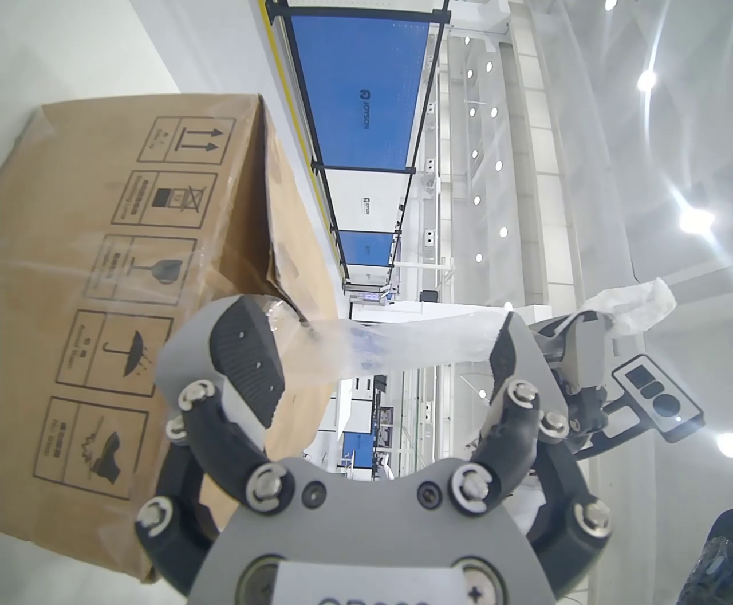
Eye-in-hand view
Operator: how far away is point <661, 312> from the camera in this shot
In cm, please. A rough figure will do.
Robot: About 15 centimeters.
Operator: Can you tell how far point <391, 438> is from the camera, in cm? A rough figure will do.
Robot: About 647 centimeters.
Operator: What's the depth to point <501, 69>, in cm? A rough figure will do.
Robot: About 617 centimeters.
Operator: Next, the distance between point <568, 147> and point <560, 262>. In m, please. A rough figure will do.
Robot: About 2.30 meters.
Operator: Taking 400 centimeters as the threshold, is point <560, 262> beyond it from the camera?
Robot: Yes.
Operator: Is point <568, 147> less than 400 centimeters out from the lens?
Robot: No.
